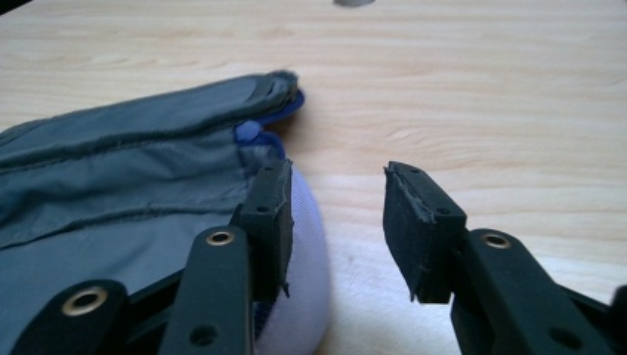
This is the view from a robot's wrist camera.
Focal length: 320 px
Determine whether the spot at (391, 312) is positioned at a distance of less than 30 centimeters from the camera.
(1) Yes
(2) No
1
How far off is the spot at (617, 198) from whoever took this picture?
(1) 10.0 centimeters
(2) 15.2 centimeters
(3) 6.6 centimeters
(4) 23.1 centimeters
2
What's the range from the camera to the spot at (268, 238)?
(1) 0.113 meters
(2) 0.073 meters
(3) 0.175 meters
2
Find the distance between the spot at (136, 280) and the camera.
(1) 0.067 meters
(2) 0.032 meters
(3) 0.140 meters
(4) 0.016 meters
3
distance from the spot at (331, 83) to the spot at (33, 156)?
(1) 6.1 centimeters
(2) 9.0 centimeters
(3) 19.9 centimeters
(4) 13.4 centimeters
3
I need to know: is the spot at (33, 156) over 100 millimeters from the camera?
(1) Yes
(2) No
1
